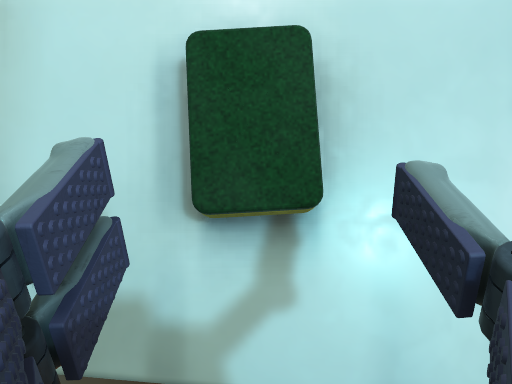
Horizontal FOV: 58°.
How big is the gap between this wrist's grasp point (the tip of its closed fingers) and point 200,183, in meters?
0.100

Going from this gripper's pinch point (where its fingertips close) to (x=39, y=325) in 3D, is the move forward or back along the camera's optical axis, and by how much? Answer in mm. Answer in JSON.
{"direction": "back", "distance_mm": 30}

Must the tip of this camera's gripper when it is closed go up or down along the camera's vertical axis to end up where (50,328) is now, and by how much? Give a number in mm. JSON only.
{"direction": "down", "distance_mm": 23}

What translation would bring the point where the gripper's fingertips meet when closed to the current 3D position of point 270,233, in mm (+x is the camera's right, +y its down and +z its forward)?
(8, 16, 125)

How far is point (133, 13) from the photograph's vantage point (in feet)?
0.899

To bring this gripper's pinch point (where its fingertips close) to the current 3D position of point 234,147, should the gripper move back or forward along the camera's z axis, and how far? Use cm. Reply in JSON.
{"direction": "forward", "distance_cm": 9.8}

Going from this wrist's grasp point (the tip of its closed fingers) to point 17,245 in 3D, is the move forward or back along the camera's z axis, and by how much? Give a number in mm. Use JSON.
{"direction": "back", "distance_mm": 34}

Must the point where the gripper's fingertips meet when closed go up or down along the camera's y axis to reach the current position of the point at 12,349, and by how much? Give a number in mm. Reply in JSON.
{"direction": "down", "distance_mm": 17}

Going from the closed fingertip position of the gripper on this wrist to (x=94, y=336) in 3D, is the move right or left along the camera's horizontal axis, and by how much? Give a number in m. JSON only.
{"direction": "left", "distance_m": 0.042}

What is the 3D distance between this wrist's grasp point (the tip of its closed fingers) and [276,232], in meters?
0.126

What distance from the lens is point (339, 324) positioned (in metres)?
0.251

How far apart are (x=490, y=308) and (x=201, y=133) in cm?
16.3

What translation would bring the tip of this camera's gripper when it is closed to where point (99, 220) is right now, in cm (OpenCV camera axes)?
(-4.7, 0.1, 0.8)

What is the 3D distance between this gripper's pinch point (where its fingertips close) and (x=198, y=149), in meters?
0.106

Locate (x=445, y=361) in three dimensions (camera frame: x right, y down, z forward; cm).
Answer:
(10.1, 9.0, 24.8)

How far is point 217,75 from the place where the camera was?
0.772 feet

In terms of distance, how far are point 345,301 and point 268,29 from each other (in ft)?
0.489

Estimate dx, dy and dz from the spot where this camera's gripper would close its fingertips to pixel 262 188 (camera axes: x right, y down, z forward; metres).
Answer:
(0.003, -0.009, 0.095)

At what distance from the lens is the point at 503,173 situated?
260 millimetres

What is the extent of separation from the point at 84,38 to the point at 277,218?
0.504ft
